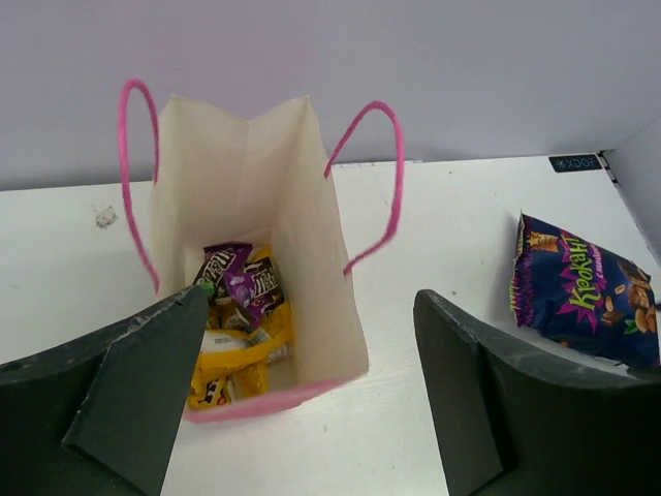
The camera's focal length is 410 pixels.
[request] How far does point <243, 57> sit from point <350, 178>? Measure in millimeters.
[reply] 253
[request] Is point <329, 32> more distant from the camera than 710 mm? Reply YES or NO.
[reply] NO
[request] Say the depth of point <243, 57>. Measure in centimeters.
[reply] 40.4
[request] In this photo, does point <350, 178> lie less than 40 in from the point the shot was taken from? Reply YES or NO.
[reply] YES
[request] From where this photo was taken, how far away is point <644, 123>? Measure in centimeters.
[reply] 69.5
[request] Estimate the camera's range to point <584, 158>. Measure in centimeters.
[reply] 73.3
